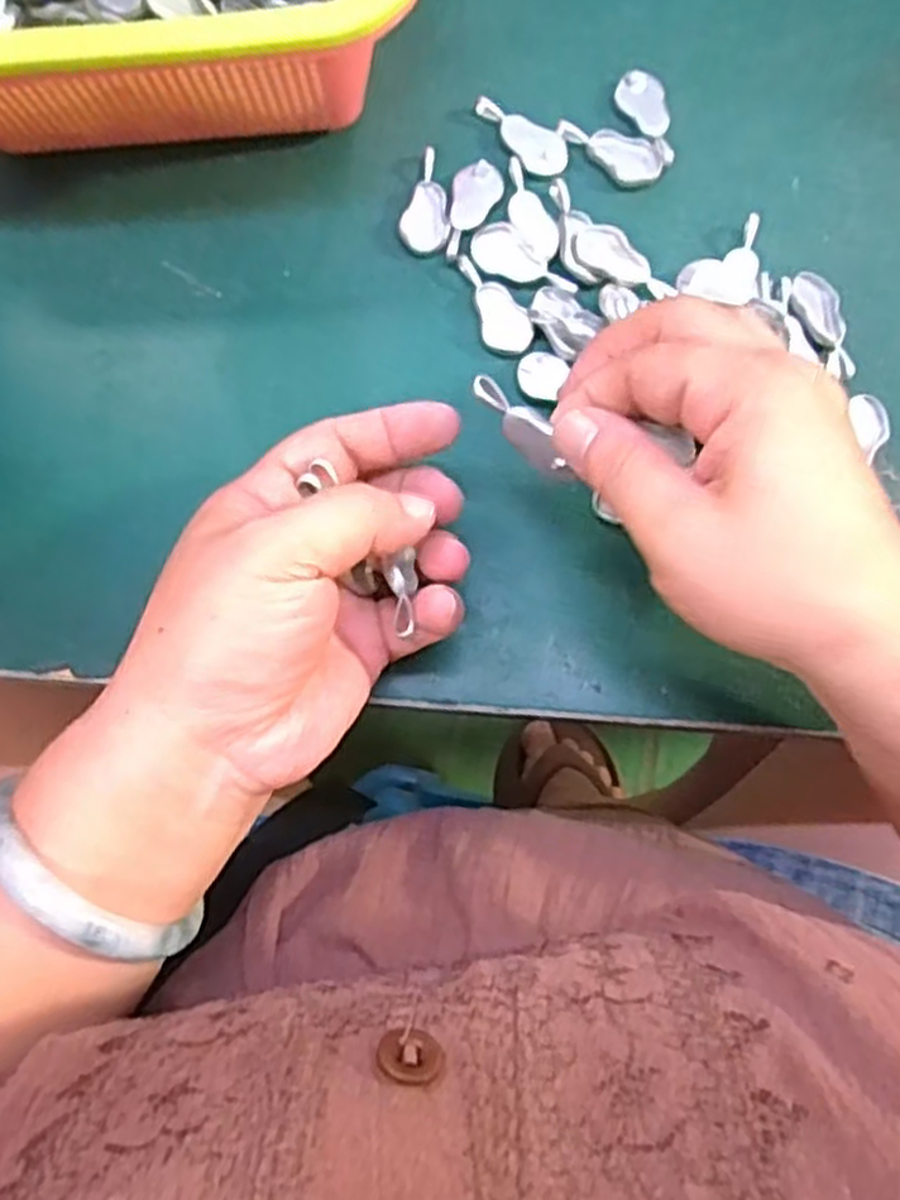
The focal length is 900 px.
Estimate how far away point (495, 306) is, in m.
0.322
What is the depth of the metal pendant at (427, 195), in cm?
33.6
